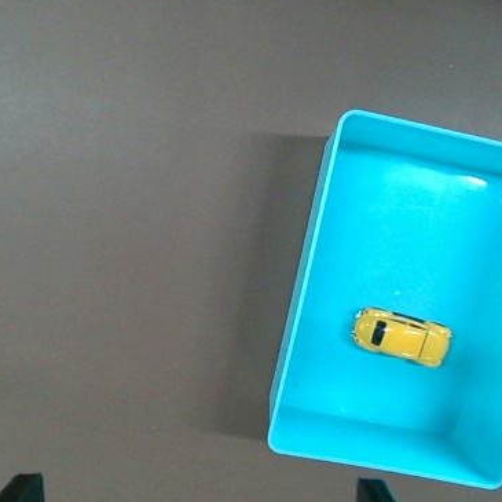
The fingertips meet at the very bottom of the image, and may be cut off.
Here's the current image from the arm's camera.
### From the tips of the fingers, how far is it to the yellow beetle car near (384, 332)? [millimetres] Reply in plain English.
From the fingertips, the distance to the yellow beetle car near (384, 332) comes to 419 mm.

